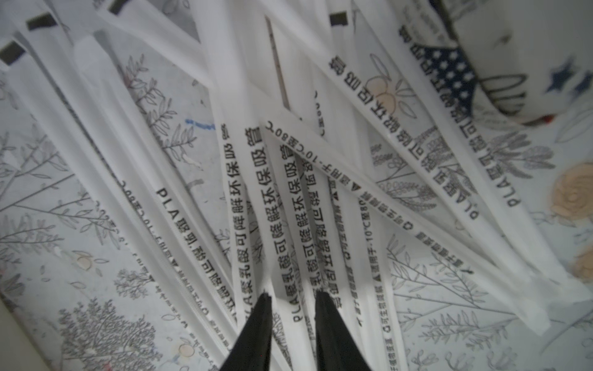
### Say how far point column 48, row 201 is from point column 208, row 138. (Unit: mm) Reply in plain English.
The 3D distance between point column 48, row 201 and point column 208, row 138 comes to 89 mm.

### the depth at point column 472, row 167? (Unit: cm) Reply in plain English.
From the lens, point column 472, row 167 is about 9.4 cm away.

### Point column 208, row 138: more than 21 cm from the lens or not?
no

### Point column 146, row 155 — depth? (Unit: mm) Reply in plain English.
Measured from the camera, point column 146, row 155 is 100 mm away.

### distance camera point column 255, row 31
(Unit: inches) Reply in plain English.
Seen from the camera, point column 255, row 31 lies at a depth of 3.3 in.

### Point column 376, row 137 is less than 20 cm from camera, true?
yes

